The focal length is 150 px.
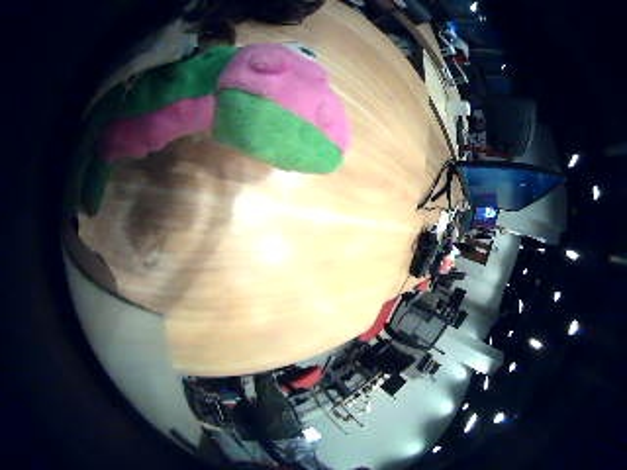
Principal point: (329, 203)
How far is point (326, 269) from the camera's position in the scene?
0.21m

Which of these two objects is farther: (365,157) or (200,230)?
(365,157)

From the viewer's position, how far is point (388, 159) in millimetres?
236

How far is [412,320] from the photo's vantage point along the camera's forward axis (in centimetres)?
328.3

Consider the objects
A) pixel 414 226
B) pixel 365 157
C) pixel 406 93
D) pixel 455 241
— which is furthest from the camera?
pixel 455 241

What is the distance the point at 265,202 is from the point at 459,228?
54.86 inches

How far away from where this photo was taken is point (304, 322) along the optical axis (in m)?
0.21

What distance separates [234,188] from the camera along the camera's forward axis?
122 millimetres

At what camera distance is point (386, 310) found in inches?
43.99

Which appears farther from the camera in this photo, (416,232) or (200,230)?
(416,232)

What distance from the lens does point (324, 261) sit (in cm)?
20.5

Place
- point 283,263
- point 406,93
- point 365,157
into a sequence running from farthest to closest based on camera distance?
point 406,93 → point 365,157 → point 283,263

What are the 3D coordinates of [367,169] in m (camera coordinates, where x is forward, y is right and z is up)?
(0.211, 0.061, 0.068)

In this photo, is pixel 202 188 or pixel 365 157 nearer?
pixel 202 188

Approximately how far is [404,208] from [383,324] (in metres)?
1.44

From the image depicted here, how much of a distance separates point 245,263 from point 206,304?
7.7cm

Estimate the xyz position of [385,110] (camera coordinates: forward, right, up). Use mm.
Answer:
(207, 100, 178)

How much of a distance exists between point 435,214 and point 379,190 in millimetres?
568

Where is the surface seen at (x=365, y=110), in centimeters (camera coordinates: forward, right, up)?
(18.4, 5.7, 15.3)

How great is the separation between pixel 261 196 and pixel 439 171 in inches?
27.74

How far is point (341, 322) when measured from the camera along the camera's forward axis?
27.5 centimetres

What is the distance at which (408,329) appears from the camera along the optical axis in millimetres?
3173
